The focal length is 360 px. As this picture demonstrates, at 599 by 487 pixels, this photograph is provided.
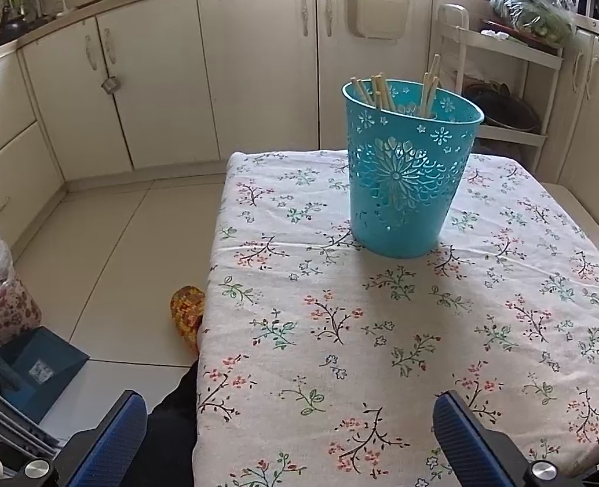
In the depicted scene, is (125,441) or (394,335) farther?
(394,335)

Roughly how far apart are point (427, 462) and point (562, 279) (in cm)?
28.2

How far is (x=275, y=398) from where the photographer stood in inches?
9.63

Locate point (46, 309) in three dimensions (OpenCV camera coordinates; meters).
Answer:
(-0.775, 0.174, 0.878)

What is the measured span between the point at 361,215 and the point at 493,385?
20.7 cm

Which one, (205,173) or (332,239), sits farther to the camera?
(205,173)

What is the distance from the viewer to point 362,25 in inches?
35.22

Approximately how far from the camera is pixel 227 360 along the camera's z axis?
0.270 meters

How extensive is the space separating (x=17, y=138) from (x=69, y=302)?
0.714 m

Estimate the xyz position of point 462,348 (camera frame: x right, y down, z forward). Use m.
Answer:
(0.142, 0.086, 0.275)

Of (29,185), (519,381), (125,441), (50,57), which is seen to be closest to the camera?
(125,441)

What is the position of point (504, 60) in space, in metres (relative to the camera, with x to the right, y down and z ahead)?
(0.694, -0.653, 0.961)

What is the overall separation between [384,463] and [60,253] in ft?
4.152

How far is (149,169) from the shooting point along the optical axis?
1.325m

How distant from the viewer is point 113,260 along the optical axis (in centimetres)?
102.7

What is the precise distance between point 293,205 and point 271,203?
0.027 meters

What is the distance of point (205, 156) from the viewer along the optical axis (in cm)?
130.4

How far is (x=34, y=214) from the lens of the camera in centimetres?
114.0

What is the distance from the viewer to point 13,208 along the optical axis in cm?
100.7

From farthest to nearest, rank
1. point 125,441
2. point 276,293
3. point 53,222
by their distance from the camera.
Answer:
point 53,222
point 276,293
point 125,441

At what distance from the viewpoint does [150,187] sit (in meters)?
1.349

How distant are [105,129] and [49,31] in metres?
0.490

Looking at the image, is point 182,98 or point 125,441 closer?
point 125,441
